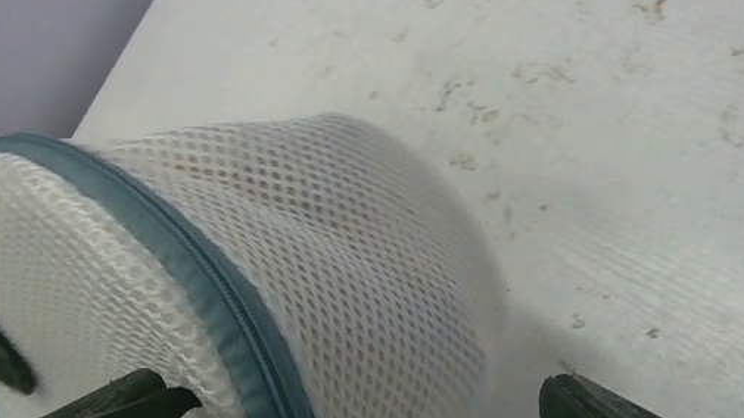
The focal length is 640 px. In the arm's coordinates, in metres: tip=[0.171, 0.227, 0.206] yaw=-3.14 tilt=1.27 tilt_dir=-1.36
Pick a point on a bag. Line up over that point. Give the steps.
Bag: pixel (338, 274)
Spot straight below the gripper: (391, 391)
Offset right in the image ≈ -0.006 m
Offset up in the image ≈ 0.028 m
Image right, in the arm's axes = (cos(yaw), sin(yaw)) = (cos(-3.14), sin(-3.14)) = (-1.000, -0.002)
Image up, in the arm's axes = (-sin(yaw), cos(yaw)) = (0.002, -1.000)
Move = offset right × image right + offset up × image up = -0.006 × (-1.000, -0.002) + 0.028 × (0.002, -1.000) = (0.006, -0.028) m
Target = tip + move = (0.171, 0.227) + (0.006, -0.028) = (0.177, 0.199) m
Distance to move = √(0.006² + (-0.028)²) = 0.029 m
Lined up before the move (within 0.02 m)? 0.029 ≥ 0.02, so no
